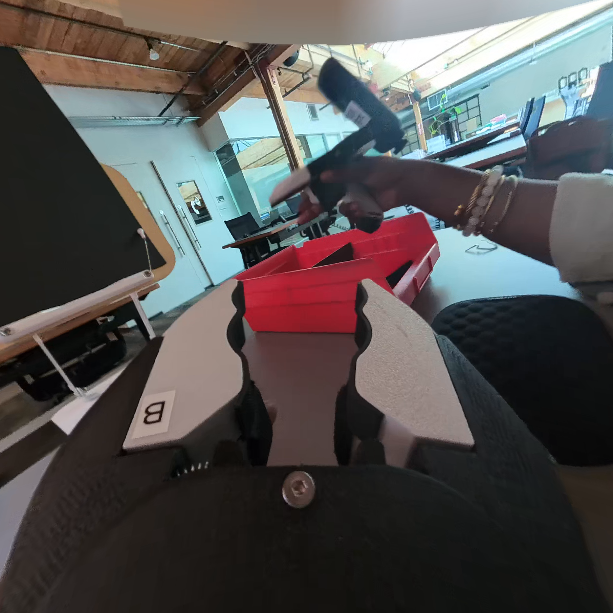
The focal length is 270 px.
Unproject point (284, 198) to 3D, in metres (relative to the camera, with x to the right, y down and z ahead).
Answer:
(-0.026, -0.125, 0.312)

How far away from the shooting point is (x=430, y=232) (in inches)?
16.93

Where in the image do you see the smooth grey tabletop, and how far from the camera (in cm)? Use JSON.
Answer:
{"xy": [300, 374], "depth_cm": 32.4}

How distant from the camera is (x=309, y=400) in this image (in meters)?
0.275

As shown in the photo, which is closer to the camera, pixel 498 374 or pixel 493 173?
pixel 498 374

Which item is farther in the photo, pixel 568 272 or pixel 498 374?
pixel 568 272

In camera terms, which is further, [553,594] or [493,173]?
[493,173]

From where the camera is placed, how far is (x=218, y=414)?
6.6 centimetres

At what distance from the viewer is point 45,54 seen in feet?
10.076

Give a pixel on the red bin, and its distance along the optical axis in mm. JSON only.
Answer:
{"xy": [303, 303], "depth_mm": 380}

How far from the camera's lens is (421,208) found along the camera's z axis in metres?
0.323

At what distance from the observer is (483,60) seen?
4.875 metres

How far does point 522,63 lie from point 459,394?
716.8 centimetres

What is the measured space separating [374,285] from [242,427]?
76 mm

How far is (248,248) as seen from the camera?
9.922ft

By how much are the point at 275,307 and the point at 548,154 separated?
1987 mm

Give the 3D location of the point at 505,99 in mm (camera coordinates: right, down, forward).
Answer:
(3573, -3751, 4914)

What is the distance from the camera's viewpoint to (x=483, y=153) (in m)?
1.730

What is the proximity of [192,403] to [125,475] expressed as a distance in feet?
0.061
